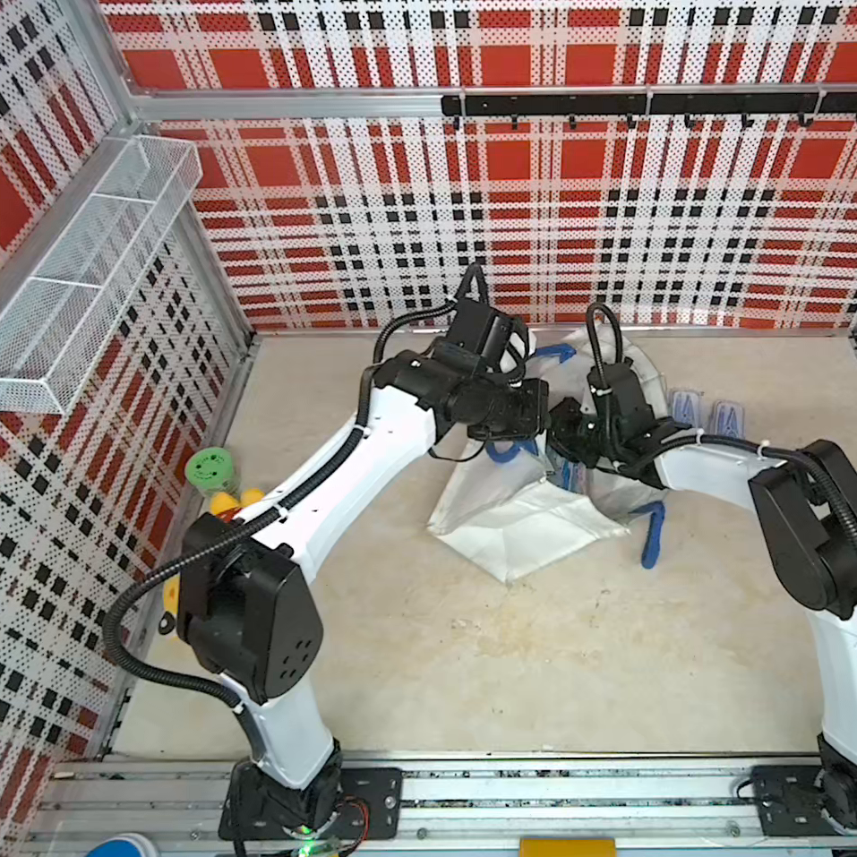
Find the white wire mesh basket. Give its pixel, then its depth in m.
(34, 357), 0.695 m
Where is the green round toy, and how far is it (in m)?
(210, 468), 0.995 m
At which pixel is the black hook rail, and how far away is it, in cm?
(571, 106), 88.5 cm
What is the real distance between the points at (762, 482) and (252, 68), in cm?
83.7
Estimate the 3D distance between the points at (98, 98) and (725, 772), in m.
1.176
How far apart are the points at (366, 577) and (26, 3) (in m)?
0.807
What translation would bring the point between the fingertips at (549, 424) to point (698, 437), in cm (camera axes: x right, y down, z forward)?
15.5, 0.7, -13.7
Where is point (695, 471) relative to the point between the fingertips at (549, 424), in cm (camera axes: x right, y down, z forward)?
15.0, 4.3, -14.2
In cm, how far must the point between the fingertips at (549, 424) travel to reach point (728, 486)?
26.0
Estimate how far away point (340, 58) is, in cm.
88.4
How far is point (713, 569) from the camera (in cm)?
93.4
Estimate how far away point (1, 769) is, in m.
0.701
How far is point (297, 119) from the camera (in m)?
0.948
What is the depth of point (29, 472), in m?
0.749
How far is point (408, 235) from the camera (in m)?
1.121
